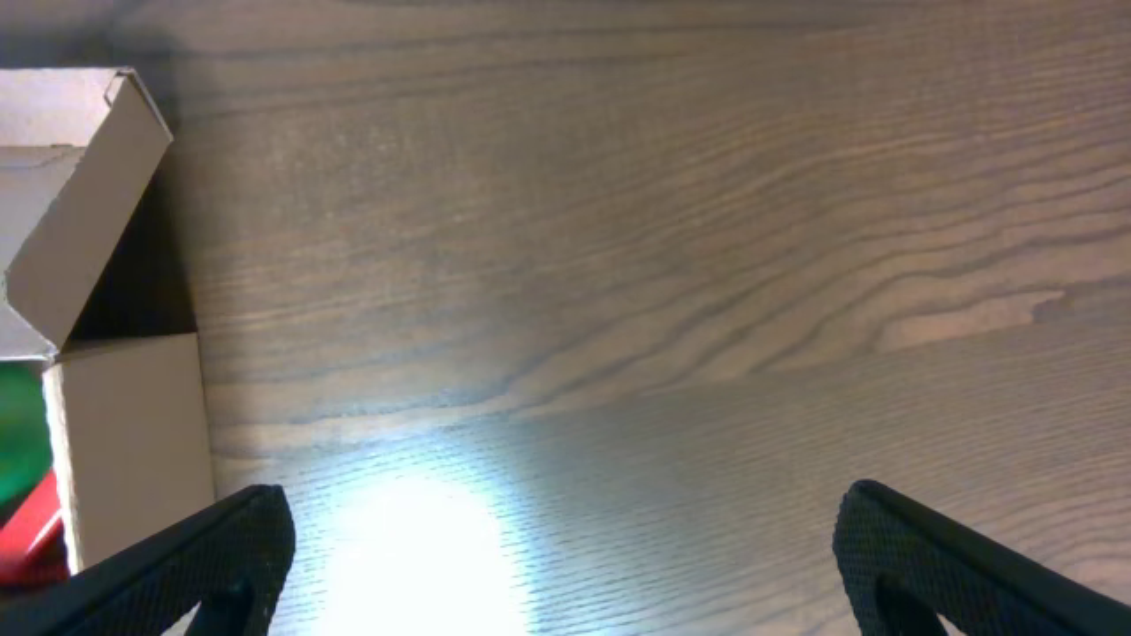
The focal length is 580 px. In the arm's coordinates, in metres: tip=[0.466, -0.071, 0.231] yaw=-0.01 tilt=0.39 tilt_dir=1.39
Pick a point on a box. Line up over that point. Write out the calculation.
Box: at (73, 196)
Where the gripper would land: (533, 355)
Offset right in the image ≈ -0.189 m
Offset up in the image ≈ 0.075 m
Image right, in the arm's axes = (cos(yaw), sin(yaw)) = (cos(-0.01), sin(-0.01)) = (1.000, -0.010)
Image up, in the arm's axes = (-sin(yaw), cos(yaw)) = (0.010, 1.000)
Move = offset right * image right + offset up * image up = -0.189 * (1.000, -0.010) + 0.075 * (0.010, 1.000) = (-0.188, 0.077) m
New position = tip + move = (0.466, -0.071) + (-0.188, 0.077) = (0.278, 0.006) m
Distance to move = sqrt((-0.188)^2 + 0.077^2) = 0.203 m
Lined up to begin with (within 0.02 m)? 0.203 >= 0.02, so no
